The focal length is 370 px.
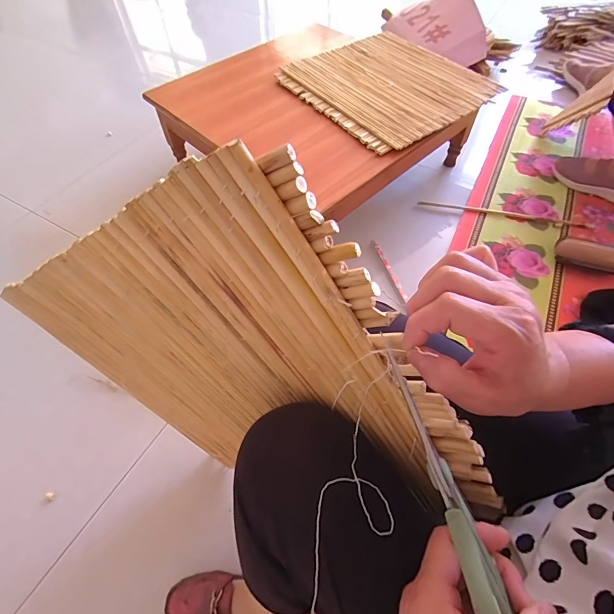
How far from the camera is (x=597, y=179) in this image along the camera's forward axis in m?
1.068

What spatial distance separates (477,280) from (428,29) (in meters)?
1.466

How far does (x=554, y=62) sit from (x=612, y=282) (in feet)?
3.633

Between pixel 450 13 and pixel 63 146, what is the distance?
147.3 centimetres

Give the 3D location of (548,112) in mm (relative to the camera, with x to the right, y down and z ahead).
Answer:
(869, -698, 1295)

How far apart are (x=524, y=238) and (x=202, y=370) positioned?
0.957 metres

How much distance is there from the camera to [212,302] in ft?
0.973

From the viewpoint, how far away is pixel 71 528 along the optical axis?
0.685 m

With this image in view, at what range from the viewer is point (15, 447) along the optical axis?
2.485 ft

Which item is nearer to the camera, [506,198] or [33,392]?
[33,392]

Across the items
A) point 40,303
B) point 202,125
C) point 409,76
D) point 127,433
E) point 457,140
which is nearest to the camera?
point 40,303

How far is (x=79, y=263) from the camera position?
0.336m

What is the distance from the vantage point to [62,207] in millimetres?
1095

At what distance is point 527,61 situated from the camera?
1592 mm

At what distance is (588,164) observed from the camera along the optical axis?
1.071 meters

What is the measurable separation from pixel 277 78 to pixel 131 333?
0.897m

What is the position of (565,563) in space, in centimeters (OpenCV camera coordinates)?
(18.8, 18.6, 26.7)

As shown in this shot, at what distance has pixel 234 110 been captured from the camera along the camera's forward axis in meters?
0.898

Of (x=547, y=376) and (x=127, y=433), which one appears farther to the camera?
(x=127, y=433)

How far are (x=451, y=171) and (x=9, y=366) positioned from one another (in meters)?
1.336

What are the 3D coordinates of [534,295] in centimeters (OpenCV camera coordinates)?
(57.0, -2.9, 91.1)

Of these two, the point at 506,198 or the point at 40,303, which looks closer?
the point at 40,303

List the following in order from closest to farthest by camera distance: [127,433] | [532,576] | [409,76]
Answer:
[532,576], [127,433], [409,76]
